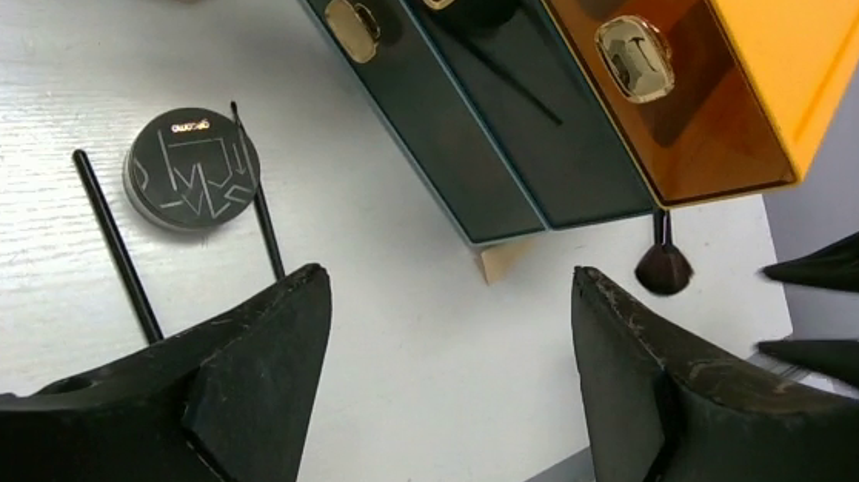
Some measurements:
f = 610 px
Query: Find the true width of the gold handle at (633, 48).
Result: approximately 2.6 cm
Query: how long is the thing, the gold handle at (633, 48)
Result: approximately 3.8 cm
Query: Compare the depth of the gold handle at (633, 48) and the compact at (193, 160). Which is farther?
Result: the compact
Query: How distant is the compact at (193, 160) from the gold handle at (633, 48)?
Result: approximately 21.7 cm
